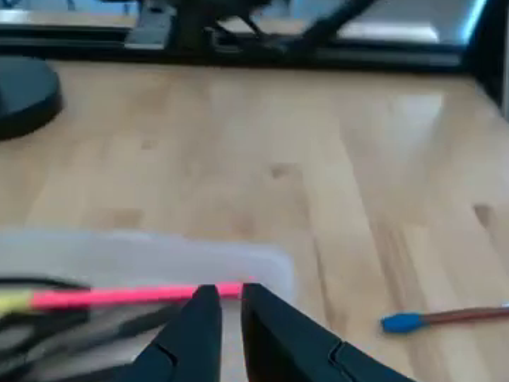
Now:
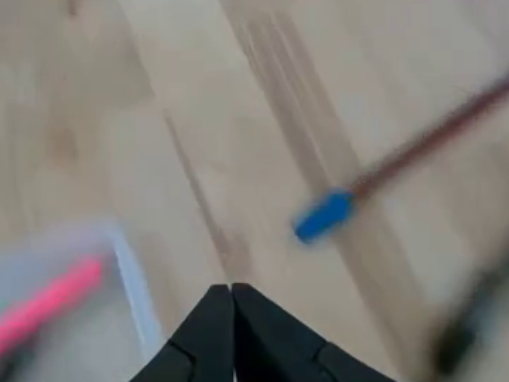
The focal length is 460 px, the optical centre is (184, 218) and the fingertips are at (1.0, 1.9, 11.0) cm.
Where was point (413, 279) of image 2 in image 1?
[449, 379]
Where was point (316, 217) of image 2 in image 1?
[396, 322]
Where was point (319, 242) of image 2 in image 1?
[393, 339]
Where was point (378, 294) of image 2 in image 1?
[425, 379]
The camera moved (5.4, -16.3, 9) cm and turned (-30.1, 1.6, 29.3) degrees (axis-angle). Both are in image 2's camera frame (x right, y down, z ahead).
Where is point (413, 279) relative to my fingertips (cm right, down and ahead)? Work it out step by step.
Same point in image 1: (449, 379)
Lens distortion: small
Without the rotation = (449, 379) rotated by (30.1, -1.6, -29.3) degrees = (424, -10)
Parallax in y = -10 - 279 = -289 px
Pixels from centre = -10 - 218 = -228 px
Depth = (focal length × move down - pixels from centre × move ahead) / parallax = (460 × (-16.3) - (-228) × 9) / (-289) = (-7498 - (-2052)) / (-289) = -5446 / (-289) = 18.8 cm
Right of the camera = (x - centre x) × depth / focal length = (413 - 184) × 18.8 / 460 = 9.4 cm
Down from the camera = (y - centre y) × depth / focal length = (279 - 218) × 18.8 / 460 = 2.5 cm
From the fingertips = (right, down, depth) - fingertips = (9.4, 2.5, 18.8) - (1.0, 1.9, 11.0) = (8.4, 0.6, 7.8) cm
Between the fingers? no
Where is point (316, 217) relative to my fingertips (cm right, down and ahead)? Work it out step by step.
Same point in image 1: (396, 322)
Lens distortion: small
Without the rotation = (396, 322) rotated by (30.1, -1.6, -29.3) degrees = (359, -41)
Parallax in y = -41 - 217 = -258 px
Pixels from centre = -41 - 218 = -259 px
Depth = (focal length × move down - pixels from centre × move ahead) / parallax = (460 × (-16.3) - (-259) × 9) / (-258) = (-7498 - (-2331)) / (-258) = -5167 / (-258) = 20.0 cm
Right of the camera = (x - centre x) × depth / focal length = (316 - 184) × 20.0 / 460 = 5.7 cm
Down from the camera = (y - centre y) × depth / focal length = (217 - 218) × 20.0 / 460 = 0.0 cm
From the fingertips = (right, down, depth) - fingertips = (5.7, 0.0, 20.0) - (1.0, 1.9, 11.0) = (4.7, -1.9, 9.0) cm
Between the fingers? no
